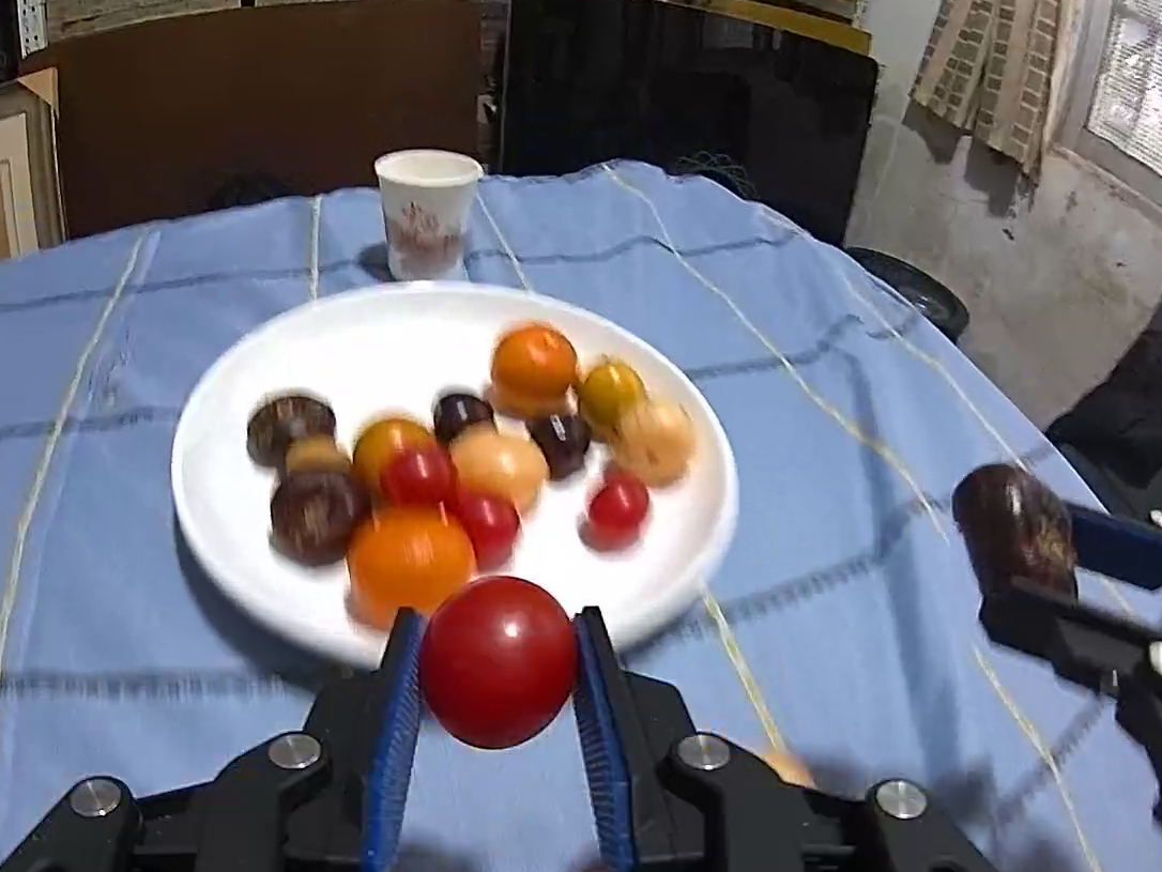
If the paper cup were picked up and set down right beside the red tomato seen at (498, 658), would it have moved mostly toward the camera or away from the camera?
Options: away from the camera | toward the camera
toward the camera
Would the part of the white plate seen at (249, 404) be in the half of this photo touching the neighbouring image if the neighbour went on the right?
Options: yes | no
no
